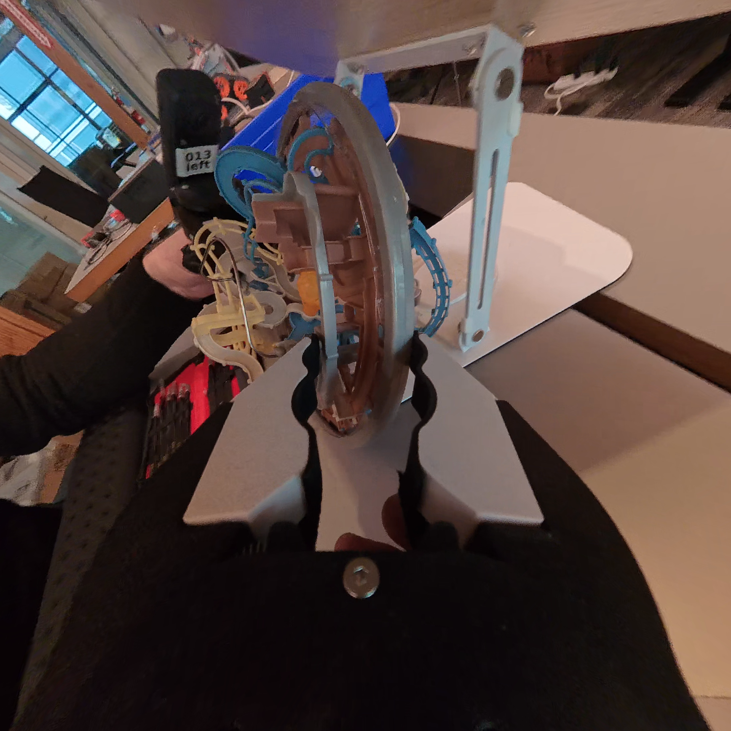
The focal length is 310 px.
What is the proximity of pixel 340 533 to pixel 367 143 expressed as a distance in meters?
0.228

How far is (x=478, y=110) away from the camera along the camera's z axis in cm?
12.9

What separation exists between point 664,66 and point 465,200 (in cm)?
192.4

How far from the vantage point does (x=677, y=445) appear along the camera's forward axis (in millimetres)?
156

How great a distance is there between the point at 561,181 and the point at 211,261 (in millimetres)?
315

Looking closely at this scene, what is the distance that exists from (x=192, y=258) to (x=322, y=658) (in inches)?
12.23

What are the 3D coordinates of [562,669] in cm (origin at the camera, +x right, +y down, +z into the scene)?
(2.6, 4.0, 4.1)

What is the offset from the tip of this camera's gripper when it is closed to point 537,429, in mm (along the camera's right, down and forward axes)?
(106, 54, 38)

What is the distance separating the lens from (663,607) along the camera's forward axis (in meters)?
0.133

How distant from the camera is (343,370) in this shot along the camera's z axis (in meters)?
0.153

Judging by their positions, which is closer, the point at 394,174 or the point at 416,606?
the point at 416,606

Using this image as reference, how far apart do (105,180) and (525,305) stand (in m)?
6.796

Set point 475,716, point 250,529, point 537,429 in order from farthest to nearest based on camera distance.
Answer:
point 537,429
point 250,529
point 475,716

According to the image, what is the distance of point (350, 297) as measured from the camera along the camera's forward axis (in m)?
0.143

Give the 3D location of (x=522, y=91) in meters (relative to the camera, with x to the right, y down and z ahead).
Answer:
(0.901, -1.573, 1.764)

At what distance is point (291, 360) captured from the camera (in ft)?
0.362

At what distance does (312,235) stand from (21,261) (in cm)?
427.2

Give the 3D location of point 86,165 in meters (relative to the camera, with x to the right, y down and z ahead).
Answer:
(-4.224, -3.040, 4.652)

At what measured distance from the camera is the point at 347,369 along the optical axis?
0.153m

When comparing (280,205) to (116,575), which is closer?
(116,575)

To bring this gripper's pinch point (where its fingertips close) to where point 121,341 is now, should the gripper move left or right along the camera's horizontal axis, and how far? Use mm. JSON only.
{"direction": "left", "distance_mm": 301}

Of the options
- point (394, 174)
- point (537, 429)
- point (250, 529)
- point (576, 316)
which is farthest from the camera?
point (576, 316)

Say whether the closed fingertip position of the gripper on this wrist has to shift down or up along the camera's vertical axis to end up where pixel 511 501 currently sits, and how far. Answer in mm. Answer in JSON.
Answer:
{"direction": "down", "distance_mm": 44}

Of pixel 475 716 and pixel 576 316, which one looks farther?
pixel 576 316

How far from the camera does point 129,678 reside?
40mm

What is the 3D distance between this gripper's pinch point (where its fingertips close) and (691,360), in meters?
0.186

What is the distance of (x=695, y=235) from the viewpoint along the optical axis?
0.199 meters
